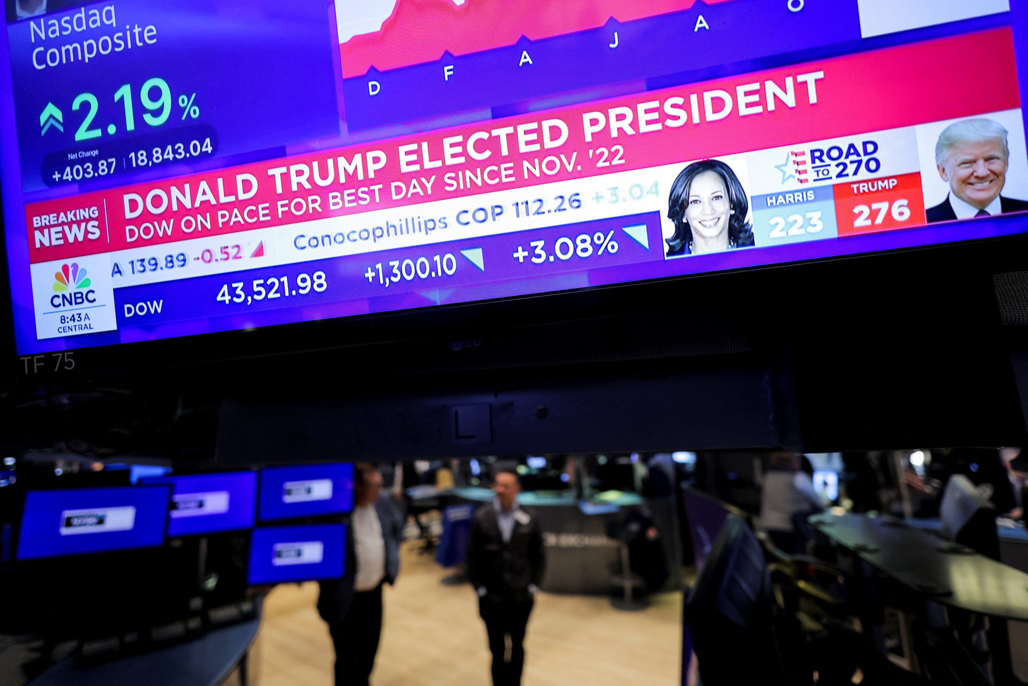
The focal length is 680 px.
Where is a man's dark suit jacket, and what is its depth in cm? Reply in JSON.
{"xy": [344, 585], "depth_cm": 383.6}
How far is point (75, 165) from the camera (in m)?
1.282
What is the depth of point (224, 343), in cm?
124.7
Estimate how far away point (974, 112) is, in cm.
110.7
